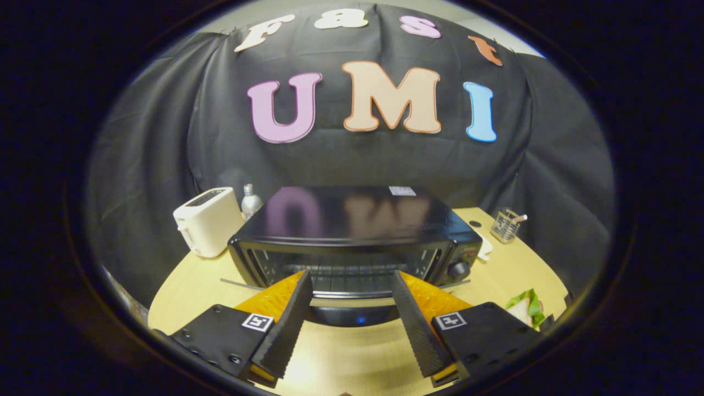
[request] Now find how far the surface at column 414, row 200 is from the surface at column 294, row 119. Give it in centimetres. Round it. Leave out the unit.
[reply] 52
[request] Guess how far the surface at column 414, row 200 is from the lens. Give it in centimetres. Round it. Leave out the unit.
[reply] 31
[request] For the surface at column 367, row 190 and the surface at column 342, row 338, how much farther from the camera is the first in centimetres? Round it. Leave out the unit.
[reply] 14
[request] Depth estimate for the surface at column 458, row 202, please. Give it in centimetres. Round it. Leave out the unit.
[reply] 72
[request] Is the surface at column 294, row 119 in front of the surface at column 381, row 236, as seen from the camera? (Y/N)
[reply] N
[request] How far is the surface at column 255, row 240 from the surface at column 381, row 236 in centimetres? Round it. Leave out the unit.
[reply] 15
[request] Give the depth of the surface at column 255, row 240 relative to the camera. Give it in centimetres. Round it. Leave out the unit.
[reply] 18
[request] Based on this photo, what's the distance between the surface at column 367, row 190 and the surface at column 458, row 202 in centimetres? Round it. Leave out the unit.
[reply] 57
